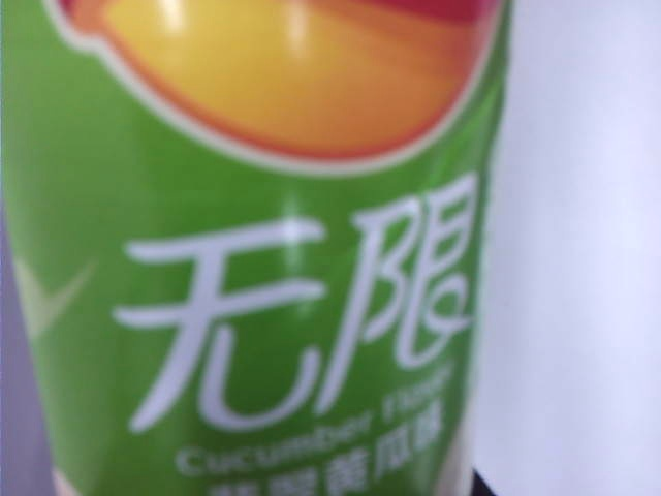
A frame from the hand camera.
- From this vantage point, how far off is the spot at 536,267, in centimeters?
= 27.6
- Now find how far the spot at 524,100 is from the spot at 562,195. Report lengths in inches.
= 2.6
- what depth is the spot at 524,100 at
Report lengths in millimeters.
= 293
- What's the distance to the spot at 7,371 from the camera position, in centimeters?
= 54.2
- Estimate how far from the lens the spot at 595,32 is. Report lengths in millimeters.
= 282
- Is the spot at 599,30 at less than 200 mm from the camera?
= No.
